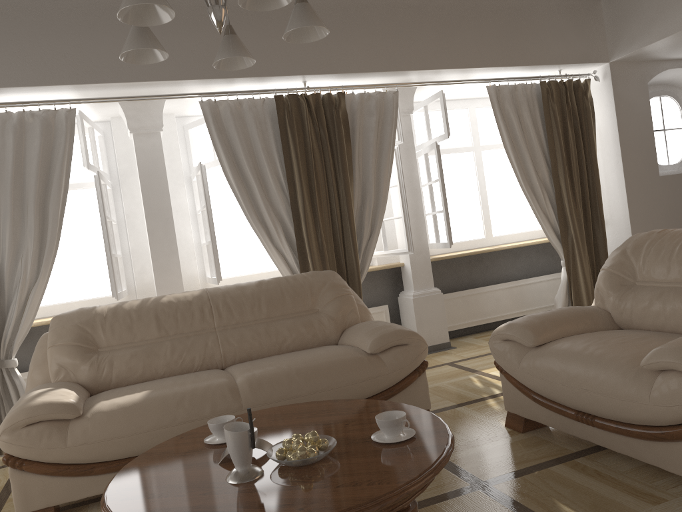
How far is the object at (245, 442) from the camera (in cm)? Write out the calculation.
Opposite edges: (233, 420), (246, 482)
True span ≈ 19.7 cm
Span in the image = √((246 − 233)² + (482 − 420)²) = 63 px
Focal length ≈ 590 px
Distance from the camera = focal length × true span / span in the image = 590 × 19.7 / 63 = 184.5 cm
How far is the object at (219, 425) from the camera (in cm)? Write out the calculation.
Opposite edges: (207, 420), (234, 420)
True span ≈ 10.0 cm
Span in the image = 234 − 207 = 27 px
Distance from the camera = focal length × true span / span in the image = 590 × 10.0 / 27 = 218.5 cm
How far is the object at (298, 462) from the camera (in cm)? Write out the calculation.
Opposite edges: (266, 455), (336, 442)
True span ≈ 23.0 cm
Span in the image = √((336 − 266)² + (455 − 442)²) = 71 px
Distance from the camera = focal length × true span / span in the image = 590 × 23.0 / 71 = 191.1 cm
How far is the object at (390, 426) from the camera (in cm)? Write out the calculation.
Opposite edges: (376, 423), (409, 423)
True span ≈ 10.9 cm
Span in the image = 409 − 376 = 33 px
Distance from the camera = focal length × true span / span in the image = 590 × 10.9 / 33 = 194.9 cm
